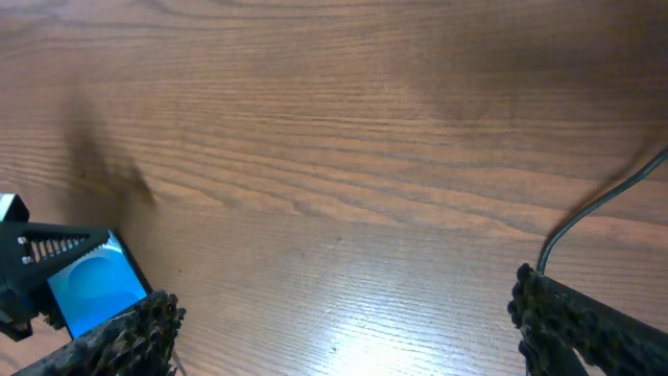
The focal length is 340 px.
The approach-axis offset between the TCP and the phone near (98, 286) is 20 centimeters.
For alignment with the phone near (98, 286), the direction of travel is left.
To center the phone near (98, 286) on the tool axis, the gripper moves 25 centimeters left and 17 centimeters down.
